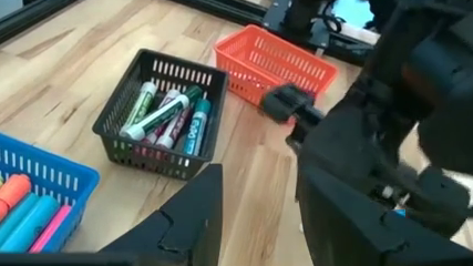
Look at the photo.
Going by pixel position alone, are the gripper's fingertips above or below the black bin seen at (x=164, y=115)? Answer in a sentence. The gripper's fingertips appear below the black bin seen at (x=164, y=115) in the image.
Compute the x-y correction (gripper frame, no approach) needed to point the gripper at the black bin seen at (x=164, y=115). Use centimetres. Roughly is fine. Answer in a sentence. In gripper coordinates, pointing the fingers straight at the black bin seen at (x=164, y=115) calls for a shift of 8cm to the left and 7cm down.
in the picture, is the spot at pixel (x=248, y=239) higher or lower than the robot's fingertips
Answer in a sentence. The spot at pixel (x=248, y=239) is lower in the picture.
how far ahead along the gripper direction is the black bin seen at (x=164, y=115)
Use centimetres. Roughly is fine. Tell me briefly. 27cm or so.
